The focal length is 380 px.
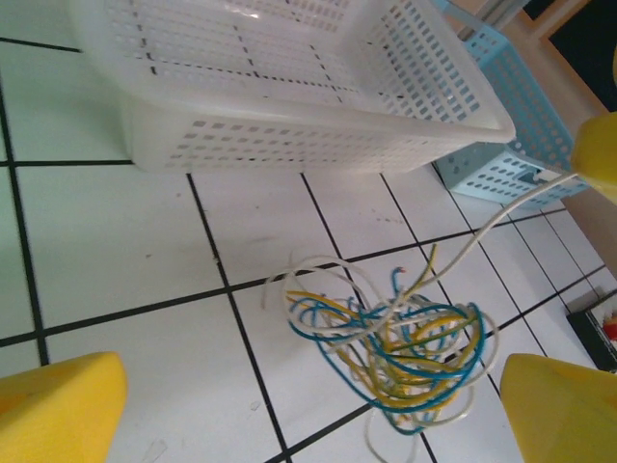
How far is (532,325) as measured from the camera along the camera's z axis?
0.393 meters

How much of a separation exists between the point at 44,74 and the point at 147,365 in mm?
202

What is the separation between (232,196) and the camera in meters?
0.279

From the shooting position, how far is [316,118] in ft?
0.647

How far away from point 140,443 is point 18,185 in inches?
5.97

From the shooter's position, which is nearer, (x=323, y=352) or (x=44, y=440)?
(x=44, y=440)

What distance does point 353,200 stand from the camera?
34.5 cm

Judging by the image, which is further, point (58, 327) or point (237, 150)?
point (237, 150)

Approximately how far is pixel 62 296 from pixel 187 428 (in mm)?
93

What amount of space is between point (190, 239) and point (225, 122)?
0.275 ft

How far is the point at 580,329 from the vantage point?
16.78 inches

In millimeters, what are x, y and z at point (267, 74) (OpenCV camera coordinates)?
(-38, -154, 368)

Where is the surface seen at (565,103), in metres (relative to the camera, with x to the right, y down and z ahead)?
(0.442, -0.222, 0.645)

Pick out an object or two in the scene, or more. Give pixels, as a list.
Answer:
- cables [395, 352]

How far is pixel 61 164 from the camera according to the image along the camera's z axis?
227 mm

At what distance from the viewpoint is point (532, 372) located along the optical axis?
3.27 inches

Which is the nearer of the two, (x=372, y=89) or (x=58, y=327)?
(x=58, y=327)

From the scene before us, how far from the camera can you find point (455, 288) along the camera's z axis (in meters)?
0.358
